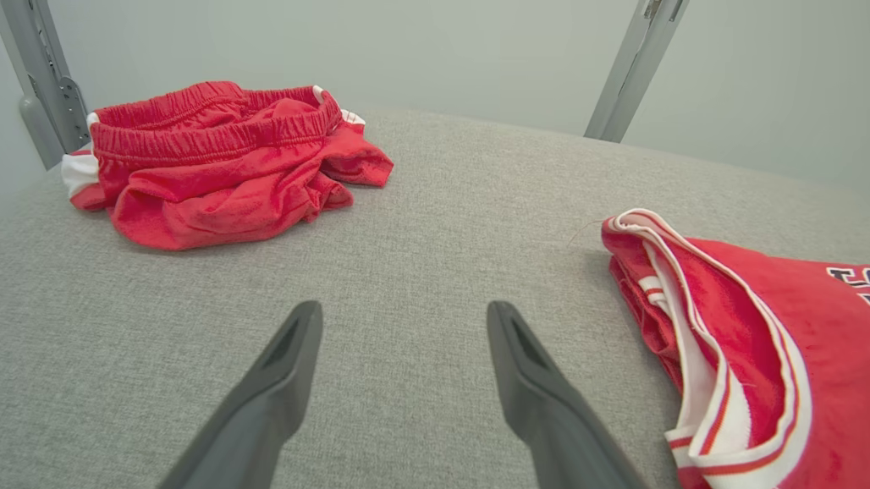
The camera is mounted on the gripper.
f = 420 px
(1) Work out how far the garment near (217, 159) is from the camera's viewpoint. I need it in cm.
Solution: 24.3cm.
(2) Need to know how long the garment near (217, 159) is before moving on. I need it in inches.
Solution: 7.9in.
